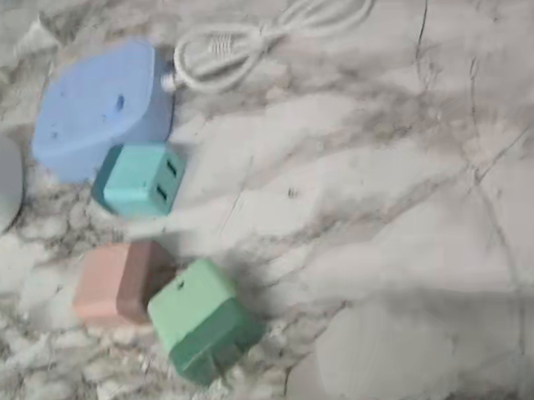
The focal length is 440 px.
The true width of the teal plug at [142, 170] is 2.0 inches.
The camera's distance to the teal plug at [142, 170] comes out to 10.7 inches.
